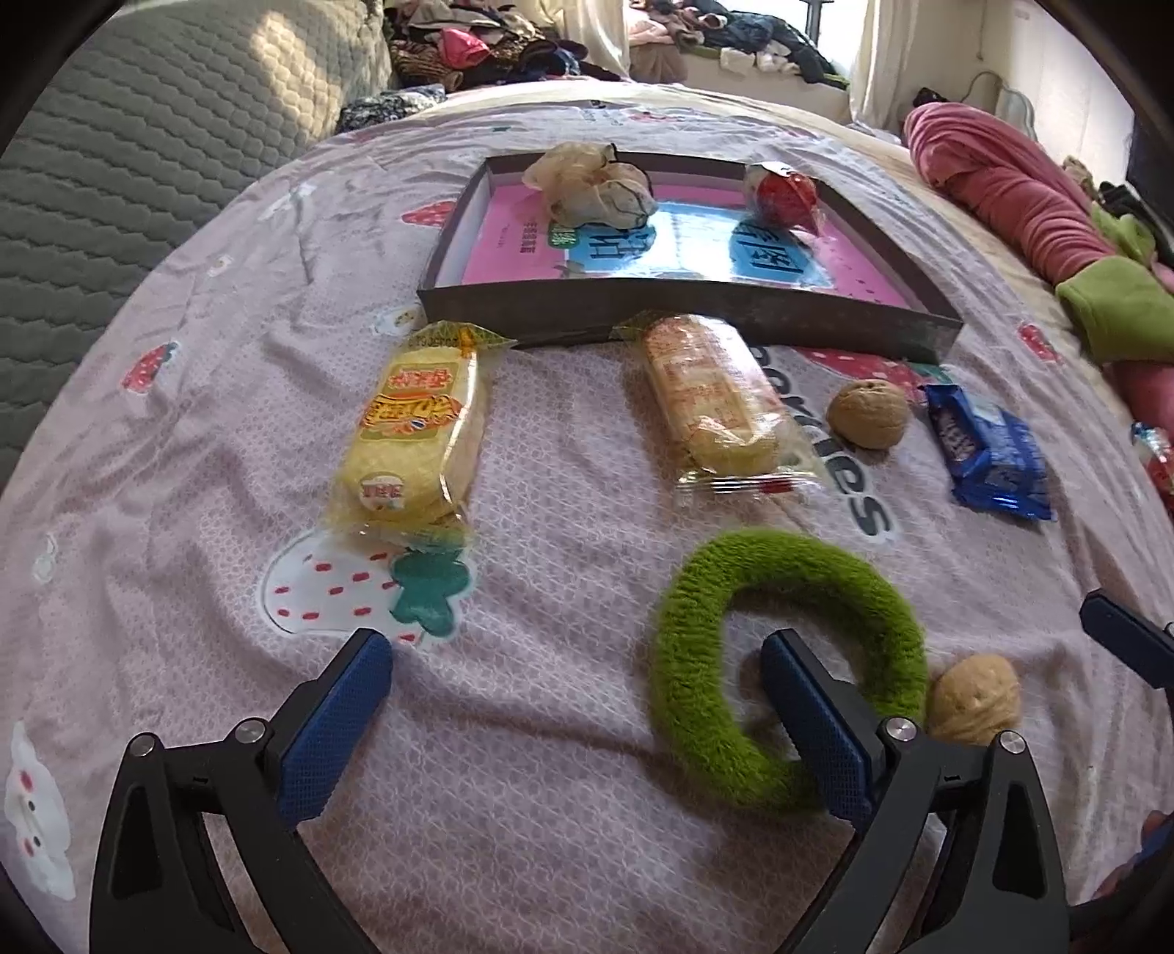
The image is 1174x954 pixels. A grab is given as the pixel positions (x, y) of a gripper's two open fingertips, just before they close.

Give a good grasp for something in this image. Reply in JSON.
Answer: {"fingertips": [[834, 371], [906, 496]]}

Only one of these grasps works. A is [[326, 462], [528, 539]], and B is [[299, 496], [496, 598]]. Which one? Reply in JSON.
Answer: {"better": "A", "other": "slips"}

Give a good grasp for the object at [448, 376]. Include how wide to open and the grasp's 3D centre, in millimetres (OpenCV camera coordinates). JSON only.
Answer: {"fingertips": [[332, 448], [543, 426]], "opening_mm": 83, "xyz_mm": [-54, -24, 157]}

